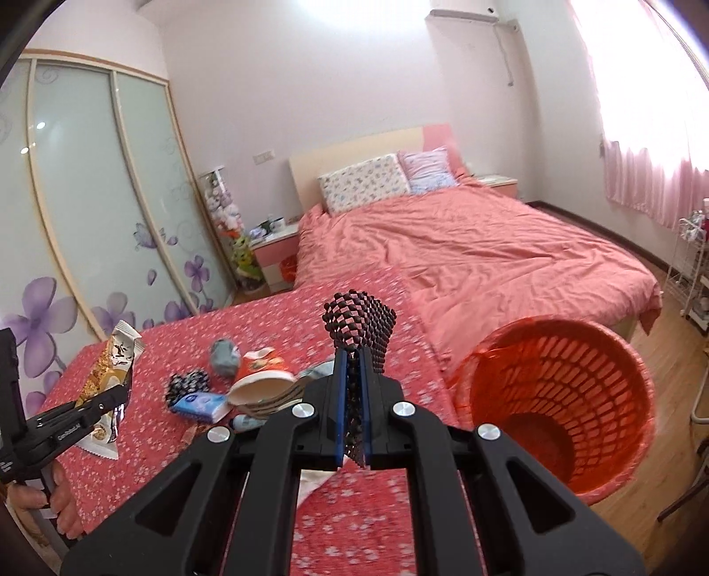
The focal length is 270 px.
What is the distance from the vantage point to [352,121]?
1.92 metres

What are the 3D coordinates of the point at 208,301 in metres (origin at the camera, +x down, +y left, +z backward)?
(0.094, 1.098, -1.850)

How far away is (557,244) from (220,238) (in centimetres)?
240.8

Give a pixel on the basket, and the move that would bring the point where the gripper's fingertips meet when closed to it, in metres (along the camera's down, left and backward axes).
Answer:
(554, 399), offset (0.151, -0.340, -0.215)

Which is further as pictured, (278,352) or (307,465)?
(278,352)

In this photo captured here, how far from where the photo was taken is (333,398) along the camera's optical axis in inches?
3.16

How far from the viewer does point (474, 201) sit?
1.56m

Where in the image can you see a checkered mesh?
[361, 328]

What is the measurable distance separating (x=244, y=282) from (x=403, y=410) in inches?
93.83

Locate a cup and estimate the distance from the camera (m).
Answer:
[262,381], 0.295 m

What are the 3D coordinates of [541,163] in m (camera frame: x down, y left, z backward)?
(-1.301, -1.948, -2.118)

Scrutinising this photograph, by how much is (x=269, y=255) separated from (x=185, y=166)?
3.624ft

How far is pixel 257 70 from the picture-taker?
5.234ft

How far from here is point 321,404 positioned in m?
0.08

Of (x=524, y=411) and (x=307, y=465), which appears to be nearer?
(x=307, y=465)

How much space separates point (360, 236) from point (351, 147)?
0.98 metres

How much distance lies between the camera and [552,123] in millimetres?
1724

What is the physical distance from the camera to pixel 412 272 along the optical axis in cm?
99.1

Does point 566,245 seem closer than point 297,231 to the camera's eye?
Yes

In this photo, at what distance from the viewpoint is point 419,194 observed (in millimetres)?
1901
